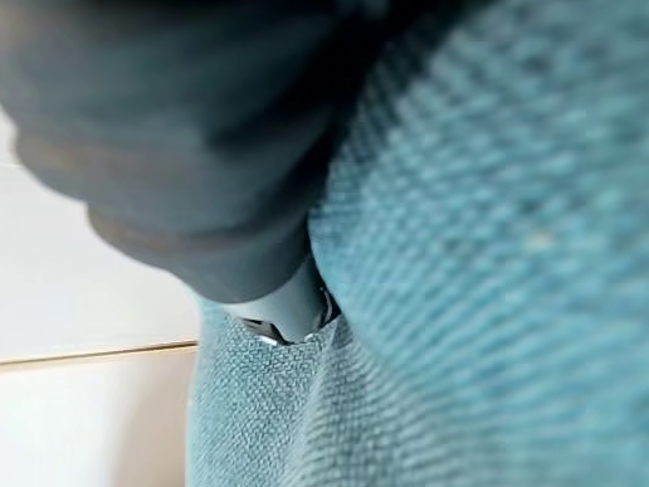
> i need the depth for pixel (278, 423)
11.1 cm
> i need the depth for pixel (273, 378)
11.3 cm
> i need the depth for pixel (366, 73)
6.4 cm
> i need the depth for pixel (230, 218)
7.0 cm
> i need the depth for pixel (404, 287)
6.5 cm
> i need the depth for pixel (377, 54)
6.2 cm
